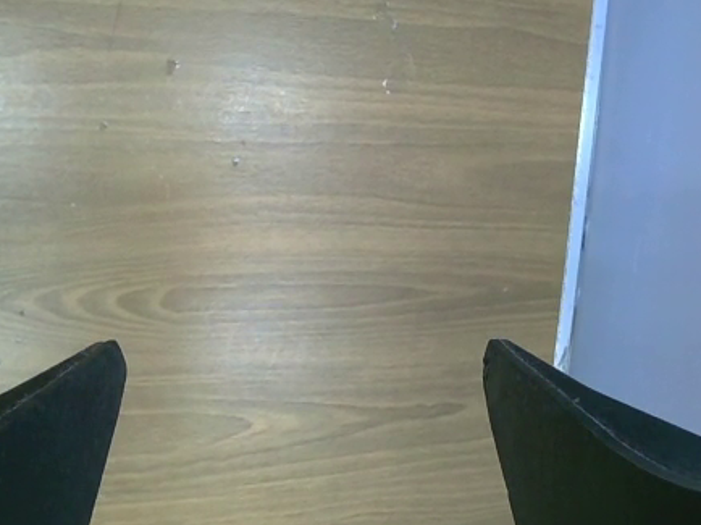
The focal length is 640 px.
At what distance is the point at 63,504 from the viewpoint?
4.42 inches

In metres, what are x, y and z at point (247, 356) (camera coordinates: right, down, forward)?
(-0.060, 0.054, 0.366)

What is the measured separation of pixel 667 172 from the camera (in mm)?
368

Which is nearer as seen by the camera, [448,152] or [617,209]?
[448,152]

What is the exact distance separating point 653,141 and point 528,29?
0.098 meters

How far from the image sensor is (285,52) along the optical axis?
0.345m

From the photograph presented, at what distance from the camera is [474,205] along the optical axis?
1.271 feet

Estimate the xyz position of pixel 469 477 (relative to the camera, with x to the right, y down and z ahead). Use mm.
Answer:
(78, 141, 417)

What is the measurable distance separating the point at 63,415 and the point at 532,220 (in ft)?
1.096

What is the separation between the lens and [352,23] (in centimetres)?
35.1

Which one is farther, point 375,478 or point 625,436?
point 375,478

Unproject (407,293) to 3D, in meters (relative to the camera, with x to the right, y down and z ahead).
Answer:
(0.034, 0.019, 0.385)

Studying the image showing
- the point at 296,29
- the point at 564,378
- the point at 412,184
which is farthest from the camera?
the point at 412,184

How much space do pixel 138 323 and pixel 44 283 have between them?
0.175 ft

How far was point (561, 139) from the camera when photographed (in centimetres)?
39.5

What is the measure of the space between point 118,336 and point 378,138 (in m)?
0.184

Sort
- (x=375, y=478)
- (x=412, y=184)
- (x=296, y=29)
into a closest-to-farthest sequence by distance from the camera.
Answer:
(x=296, y=29), (x=412, y=184), (x=375, y=478)

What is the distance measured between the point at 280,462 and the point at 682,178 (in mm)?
283

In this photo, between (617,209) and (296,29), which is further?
(617,209)

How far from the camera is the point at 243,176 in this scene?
13.75 inches

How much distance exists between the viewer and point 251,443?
1.230 ft

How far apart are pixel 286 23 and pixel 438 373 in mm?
225

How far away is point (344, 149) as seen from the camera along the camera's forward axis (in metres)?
0.361
